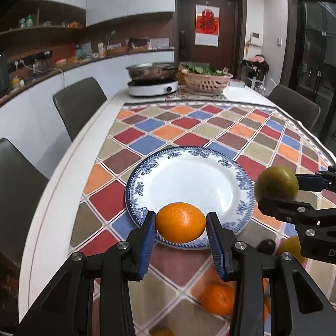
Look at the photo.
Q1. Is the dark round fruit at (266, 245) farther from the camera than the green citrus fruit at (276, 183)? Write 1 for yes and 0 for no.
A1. 1

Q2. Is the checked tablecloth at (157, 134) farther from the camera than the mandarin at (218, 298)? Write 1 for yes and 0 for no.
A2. 1

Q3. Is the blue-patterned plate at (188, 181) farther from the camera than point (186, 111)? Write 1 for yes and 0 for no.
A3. 0

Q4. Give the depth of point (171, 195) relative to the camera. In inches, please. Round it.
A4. approx. 10 in

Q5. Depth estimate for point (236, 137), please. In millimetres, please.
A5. approx. 392 mm

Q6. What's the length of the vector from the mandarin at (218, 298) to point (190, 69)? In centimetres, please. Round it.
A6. approx. 87 cm

